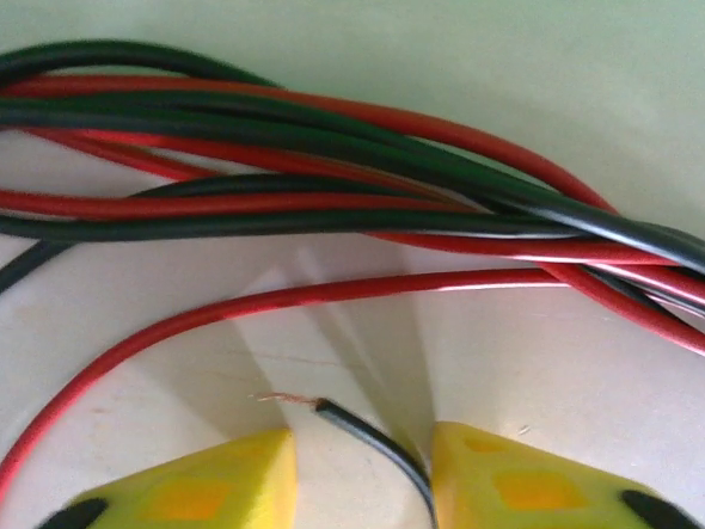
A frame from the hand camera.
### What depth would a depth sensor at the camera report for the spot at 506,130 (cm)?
That's 7.4 cm.

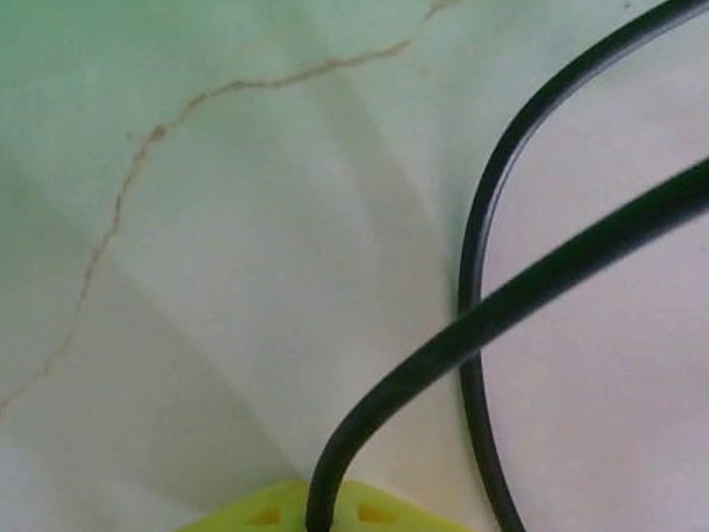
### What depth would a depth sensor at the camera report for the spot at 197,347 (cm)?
That's 9.2 cm.

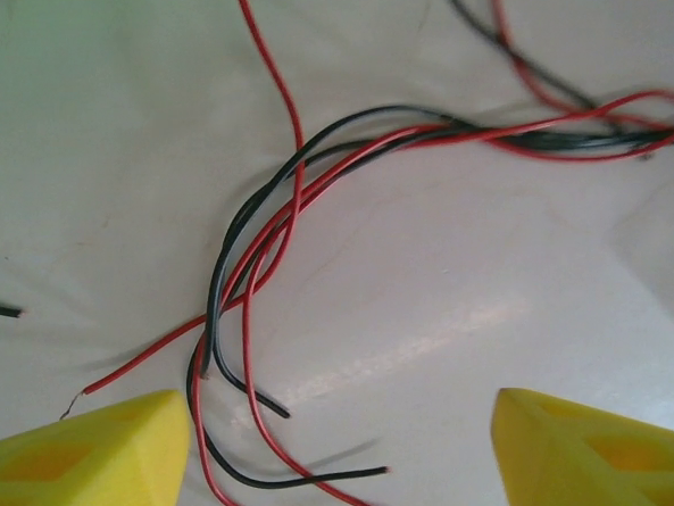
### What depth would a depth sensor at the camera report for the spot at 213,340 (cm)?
That's 19.5 cm.

